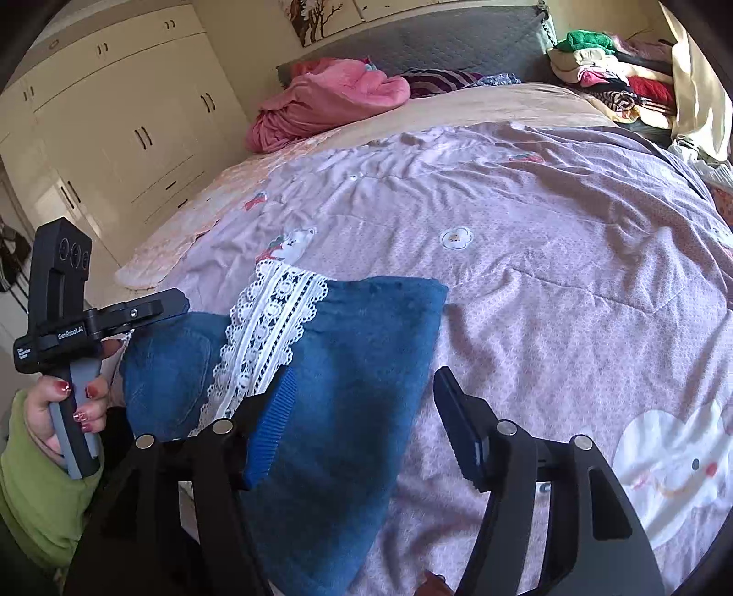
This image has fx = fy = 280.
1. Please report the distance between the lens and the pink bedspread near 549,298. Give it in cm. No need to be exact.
About 17 centimetres
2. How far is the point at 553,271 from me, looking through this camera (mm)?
About 193 millimetres
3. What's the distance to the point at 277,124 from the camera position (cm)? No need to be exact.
About 130 centimetres
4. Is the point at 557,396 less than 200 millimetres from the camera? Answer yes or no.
Yes
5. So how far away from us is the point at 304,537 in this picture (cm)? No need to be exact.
About 11 centimetres
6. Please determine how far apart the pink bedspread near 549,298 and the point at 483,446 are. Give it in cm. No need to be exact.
About 15 centimetres
